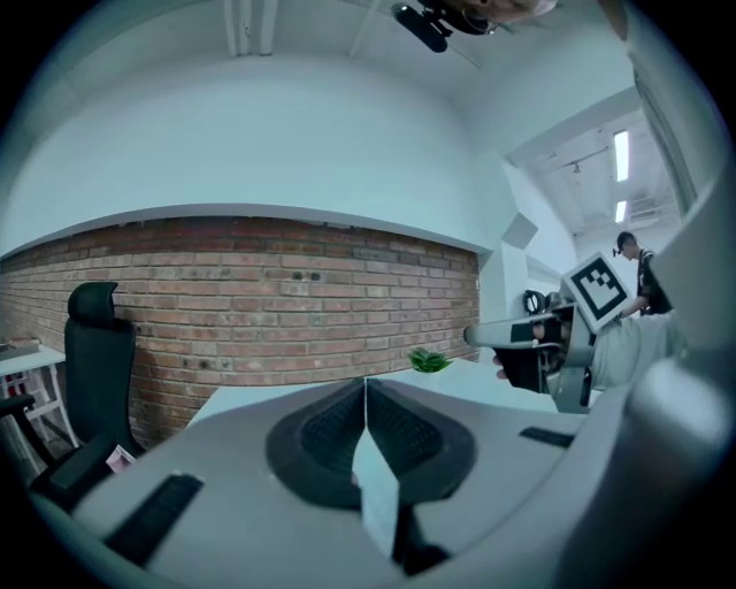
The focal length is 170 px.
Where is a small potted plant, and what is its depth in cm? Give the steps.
Location: (428, 362)
Endpoints: (415, 349), (438, 372)
Size in pixels = sqrt((438 - 415)^2 + (372 - 349)^2) = 33 px
Actual size: about 11.1 cm
Distance = focal length * actual size / size in pixels = 170 * 11.1 / 33 = 57.2 cm
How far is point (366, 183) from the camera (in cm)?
64.3
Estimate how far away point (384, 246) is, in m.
0.810
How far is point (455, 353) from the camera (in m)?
0.943
